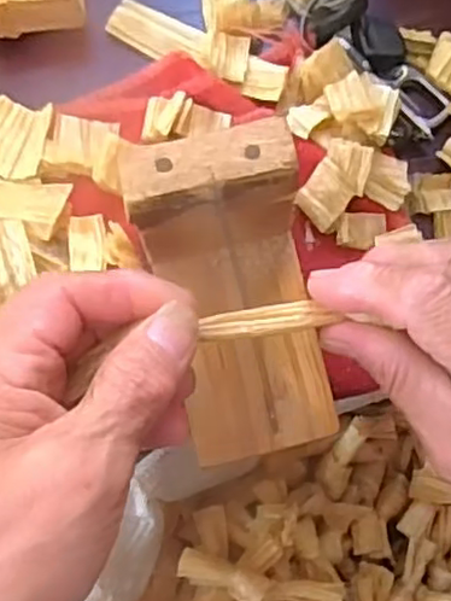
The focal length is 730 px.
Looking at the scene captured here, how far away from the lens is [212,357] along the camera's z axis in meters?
0.306

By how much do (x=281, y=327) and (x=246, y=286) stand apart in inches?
2.59

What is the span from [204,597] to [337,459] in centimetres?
9.9

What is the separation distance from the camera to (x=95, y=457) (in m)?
0.208

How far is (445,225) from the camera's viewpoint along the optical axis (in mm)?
334

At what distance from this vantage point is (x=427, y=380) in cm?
23.7

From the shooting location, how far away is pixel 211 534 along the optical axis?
0.364 metres

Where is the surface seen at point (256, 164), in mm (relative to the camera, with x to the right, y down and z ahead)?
(11, -44, 259)

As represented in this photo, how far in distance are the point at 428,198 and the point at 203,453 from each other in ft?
0.499

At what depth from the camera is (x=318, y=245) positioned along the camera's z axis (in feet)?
1.087

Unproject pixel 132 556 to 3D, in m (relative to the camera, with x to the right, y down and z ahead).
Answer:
(-0.045, 0.123, 0.345)

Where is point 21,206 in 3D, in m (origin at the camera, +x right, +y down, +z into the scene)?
(-0.084, -0.037, 0.331)

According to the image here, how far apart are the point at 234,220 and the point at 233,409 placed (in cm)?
7.6

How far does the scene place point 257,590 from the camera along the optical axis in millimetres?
332

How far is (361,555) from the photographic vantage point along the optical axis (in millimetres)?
395

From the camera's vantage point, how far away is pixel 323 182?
1.071 ft

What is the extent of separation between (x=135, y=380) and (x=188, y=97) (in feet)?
0.533
